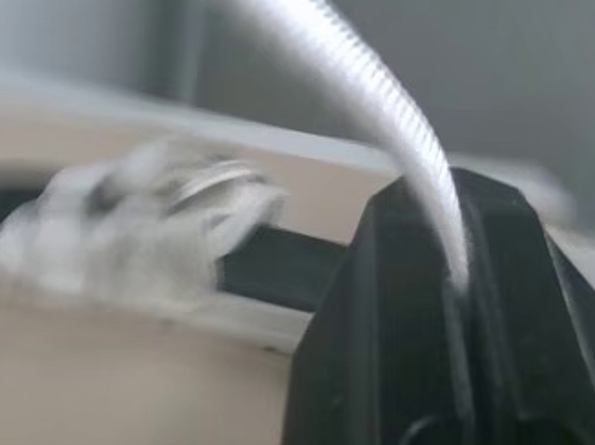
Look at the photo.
farthest of the surface at (424, 276) and the surface at (19, 221) - the surface at (19, 221)
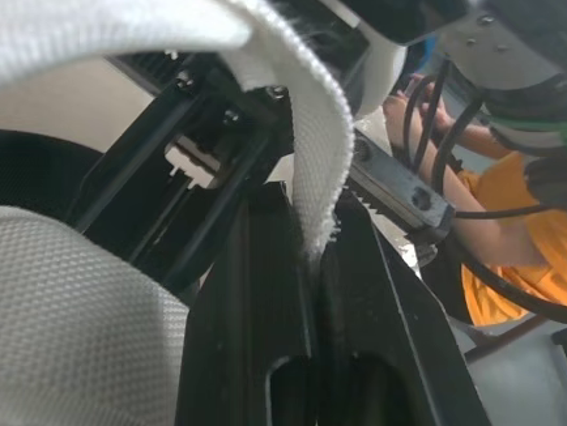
farthest of the surface at (469, 81) and the surface at (427, 303) - the surface at (469, 81)
